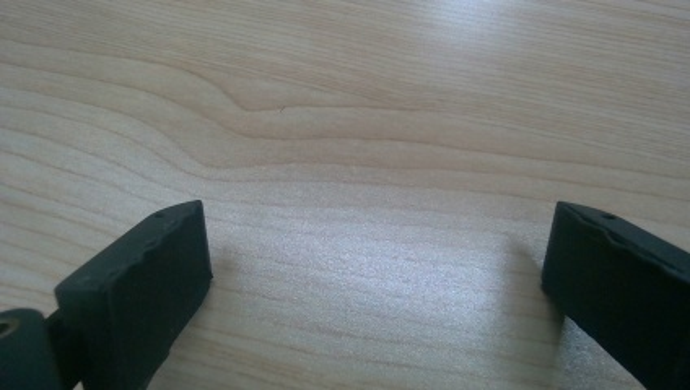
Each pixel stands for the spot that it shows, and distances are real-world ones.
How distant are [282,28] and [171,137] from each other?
0.06m

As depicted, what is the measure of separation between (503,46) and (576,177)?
6.0cm

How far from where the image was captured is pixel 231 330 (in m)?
0.10

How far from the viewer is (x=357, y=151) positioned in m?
0.12

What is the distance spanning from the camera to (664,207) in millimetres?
109

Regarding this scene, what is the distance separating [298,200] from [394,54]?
71 mm

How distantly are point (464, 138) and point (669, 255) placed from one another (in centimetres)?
6.7

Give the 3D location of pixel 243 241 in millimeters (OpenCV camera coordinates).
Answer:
(-30, 14, 105)

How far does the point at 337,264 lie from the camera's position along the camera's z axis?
10.2 centimetres

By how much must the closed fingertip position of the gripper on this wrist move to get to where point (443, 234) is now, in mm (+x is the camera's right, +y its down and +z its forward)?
(21, 5, -7)

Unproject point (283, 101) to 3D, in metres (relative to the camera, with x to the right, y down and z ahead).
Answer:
(-0.022, -0.033, 0.127)

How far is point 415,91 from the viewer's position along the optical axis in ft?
0.42

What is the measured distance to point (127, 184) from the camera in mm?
113

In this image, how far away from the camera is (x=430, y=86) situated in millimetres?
130

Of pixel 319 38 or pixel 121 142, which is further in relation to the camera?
pixel 319 38

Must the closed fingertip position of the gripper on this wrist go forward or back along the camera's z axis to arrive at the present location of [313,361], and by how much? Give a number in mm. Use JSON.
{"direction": "back", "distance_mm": 21}

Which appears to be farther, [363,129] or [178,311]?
[363,129]

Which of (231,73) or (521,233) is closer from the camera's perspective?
(521,233)

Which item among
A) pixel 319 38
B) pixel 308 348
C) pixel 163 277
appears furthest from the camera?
pixel 319 38

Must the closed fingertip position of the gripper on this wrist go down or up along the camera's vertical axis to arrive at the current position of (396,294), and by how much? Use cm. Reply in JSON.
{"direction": "down", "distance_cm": 2.1}

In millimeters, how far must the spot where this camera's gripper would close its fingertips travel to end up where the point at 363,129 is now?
31

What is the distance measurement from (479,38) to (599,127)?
5.6 cm

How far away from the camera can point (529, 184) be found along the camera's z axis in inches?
4.43

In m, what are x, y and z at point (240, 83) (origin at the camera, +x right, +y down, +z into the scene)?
(-0.039, -0.041, 0.131)

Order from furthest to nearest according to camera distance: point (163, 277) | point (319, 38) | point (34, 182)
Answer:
point (319, 38), point (34, 182), point (163, 277)

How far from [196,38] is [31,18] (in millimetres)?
72

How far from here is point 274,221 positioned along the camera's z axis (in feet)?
0.35
